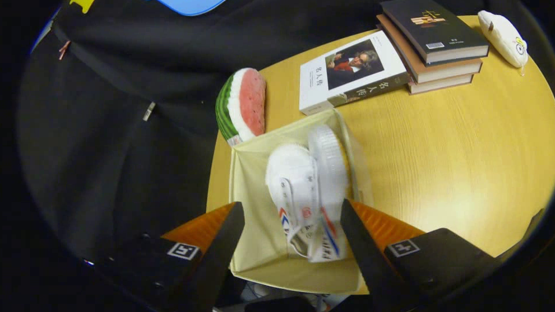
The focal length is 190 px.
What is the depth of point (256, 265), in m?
0.251
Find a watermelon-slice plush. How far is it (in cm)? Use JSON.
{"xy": [241, 98], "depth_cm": 50.5}
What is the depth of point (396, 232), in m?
0.088
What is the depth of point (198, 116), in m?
1.021
